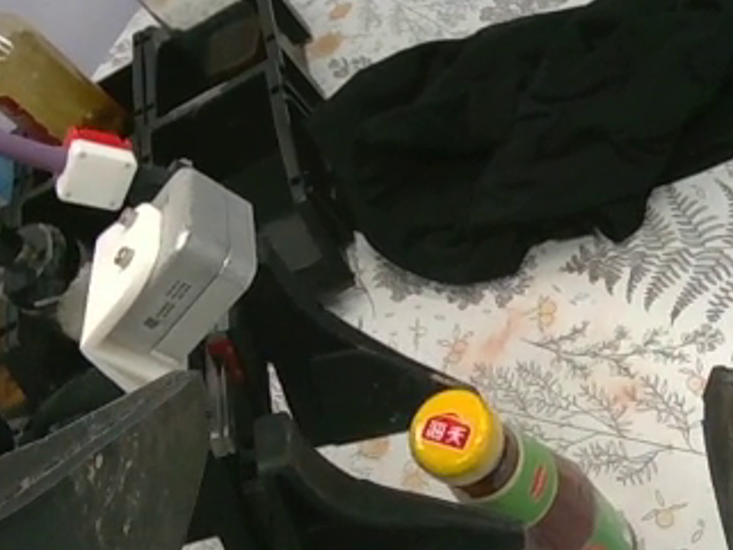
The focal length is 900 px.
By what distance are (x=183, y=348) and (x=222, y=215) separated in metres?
0.039

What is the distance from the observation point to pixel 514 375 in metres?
0.535

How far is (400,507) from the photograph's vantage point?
0.294m

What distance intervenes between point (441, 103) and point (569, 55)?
0.087 meters

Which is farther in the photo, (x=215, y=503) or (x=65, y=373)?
(x=65, y=373)

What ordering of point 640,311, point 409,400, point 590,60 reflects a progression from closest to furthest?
point 409,400, point 640,311, point 590,60

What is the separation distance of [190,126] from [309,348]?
15.25 inches

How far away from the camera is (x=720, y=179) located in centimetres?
53.3

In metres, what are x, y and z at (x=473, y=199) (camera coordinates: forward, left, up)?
(0.553, -0.067, 0.047)

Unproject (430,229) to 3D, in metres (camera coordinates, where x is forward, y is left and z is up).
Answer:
(0.594, -0.043, 0.030)

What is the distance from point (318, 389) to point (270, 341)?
0.031 m

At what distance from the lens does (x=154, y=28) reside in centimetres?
78.0

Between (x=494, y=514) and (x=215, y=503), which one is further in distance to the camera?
(x=494, y=514)

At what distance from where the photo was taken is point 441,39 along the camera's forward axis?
2.207 ft

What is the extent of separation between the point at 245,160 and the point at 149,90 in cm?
9.3

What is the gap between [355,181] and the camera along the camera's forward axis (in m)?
0.633

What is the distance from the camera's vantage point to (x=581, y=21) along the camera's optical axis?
1.878 feet

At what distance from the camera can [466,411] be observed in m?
0.320

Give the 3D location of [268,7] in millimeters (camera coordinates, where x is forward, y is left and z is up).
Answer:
(712, 75, 209)

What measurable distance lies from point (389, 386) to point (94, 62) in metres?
0.745

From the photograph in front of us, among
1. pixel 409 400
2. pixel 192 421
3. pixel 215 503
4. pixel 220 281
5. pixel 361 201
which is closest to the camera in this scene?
pixel 192 421

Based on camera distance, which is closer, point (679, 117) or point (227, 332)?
point (227, 332)

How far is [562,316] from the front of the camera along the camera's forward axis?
0.539 metres
